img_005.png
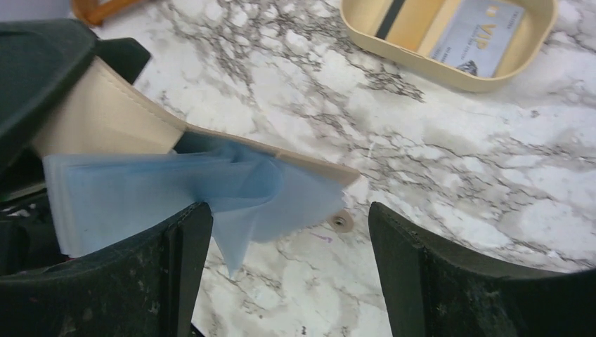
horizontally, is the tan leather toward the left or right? Left.
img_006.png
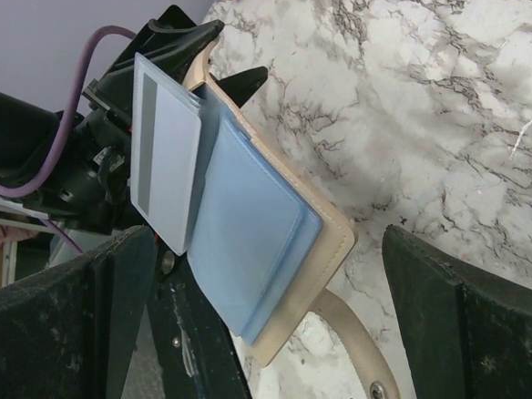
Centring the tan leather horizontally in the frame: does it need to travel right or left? Left.
